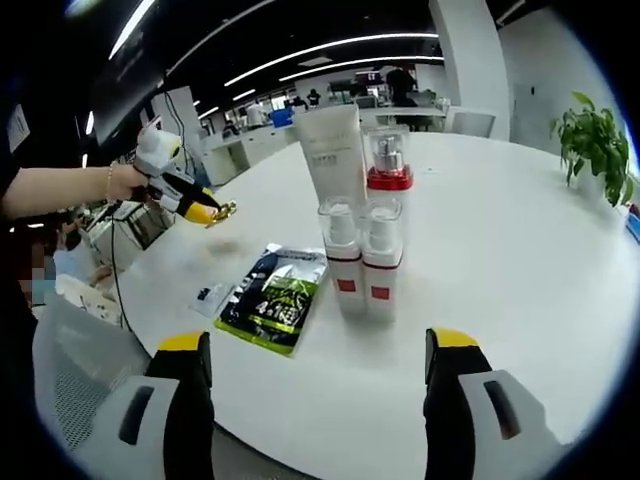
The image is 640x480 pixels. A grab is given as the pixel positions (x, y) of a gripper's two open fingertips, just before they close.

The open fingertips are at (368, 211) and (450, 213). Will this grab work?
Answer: No

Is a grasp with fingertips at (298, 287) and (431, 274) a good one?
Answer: No

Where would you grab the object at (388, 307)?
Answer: [[307, 246], [416, 234]]

